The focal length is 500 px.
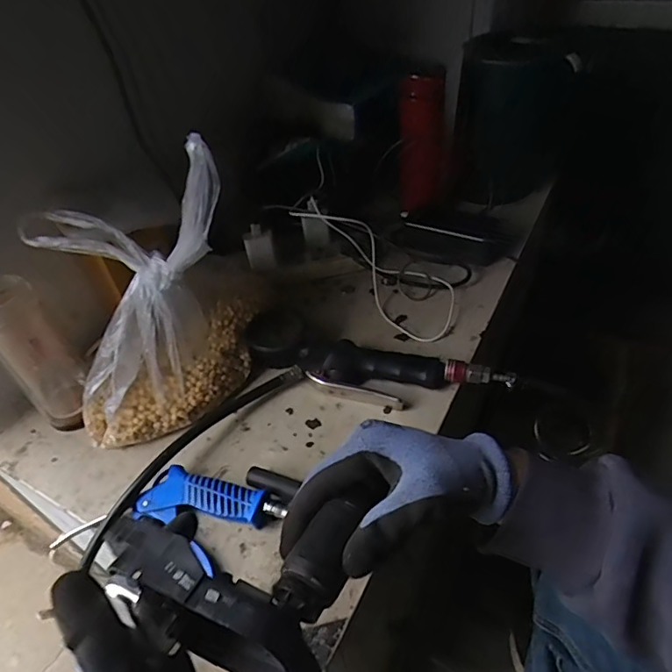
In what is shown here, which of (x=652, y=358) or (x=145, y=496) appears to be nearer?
(x=145, y=496)

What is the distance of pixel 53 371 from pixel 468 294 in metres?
0.502

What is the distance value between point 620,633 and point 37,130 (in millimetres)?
760

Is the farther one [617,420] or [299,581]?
[617,420]

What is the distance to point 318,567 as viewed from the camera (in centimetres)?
26.6

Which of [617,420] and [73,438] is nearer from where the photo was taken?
[73,438]

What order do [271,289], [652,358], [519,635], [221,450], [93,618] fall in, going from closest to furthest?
[93,618] < [221,450] < [271,289] < [519,635] < [652,358]

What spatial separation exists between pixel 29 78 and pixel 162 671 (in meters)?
0.635

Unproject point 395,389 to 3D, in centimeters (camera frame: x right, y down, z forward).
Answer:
(6.8, 6.2, 56.9)

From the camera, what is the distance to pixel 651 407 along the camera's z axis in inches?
37.51

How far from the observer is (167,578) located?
249 mm

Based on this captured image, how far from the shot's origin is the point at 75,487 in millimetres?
513

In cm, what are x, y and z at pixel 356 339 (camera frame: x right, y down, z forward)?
(2.6, 0.5, 62.3)

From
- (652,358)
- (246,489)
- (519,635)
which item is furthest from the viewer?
(652,358)

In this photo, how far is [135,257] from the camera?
1.640ft

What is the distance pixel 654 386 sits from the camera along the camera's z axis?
3.095 feet

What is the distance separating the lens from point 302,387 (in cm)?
57.6

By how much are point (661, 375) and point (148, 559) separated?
0.979 metres

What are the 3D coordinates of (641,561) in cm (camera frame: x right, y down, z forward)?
(18.4, 13.6, 29.9)

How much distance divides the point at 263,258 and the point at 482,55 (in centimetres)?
40.8

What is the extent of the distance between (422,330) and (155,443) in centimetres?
34.4

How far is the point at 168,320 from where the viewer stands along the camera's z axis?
0.507 metres

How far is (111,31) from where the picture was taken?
52.2 centimetres
